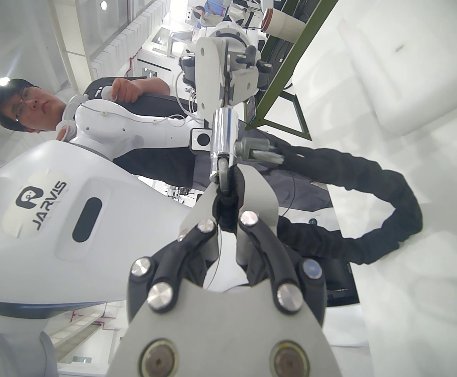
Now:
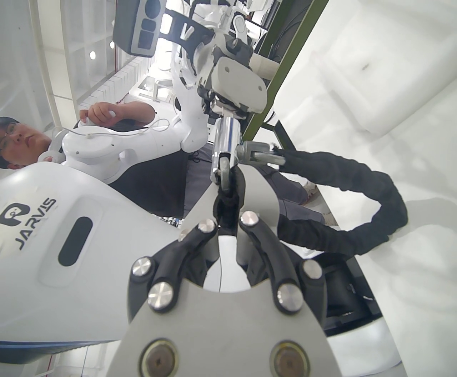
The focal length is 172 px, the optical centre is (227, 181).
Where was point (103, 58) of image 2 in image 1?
[114, 8]
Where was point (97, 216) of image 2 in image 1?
[106, 197]
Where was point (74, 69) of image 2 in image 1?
[86, 22]
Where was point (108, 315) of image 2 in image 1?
[118, 281]
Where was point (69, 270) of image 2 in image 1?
[82, 246]
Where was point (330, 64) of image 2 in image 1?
[360, 38]
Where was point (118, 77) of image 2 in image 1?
[131, 29]
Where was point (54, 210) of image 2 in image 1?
[65, 193]
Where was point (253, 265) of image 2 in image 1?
on the gripper
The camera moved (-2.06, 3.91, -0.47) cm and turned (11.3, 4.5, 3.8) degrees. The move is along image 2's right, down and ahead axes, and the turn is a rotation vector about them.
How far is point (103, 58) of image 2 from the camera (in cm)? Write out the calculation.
In image 1: (114, 8)
Lens distortion: too large to triangulate
Estimated depth ~ 463.9 cm
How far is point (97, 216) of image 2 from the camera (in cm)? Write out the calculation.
In image 1: (106, 197)
Lens distortion: too large to triangulate
Estimated depth ~ 26.0 cm
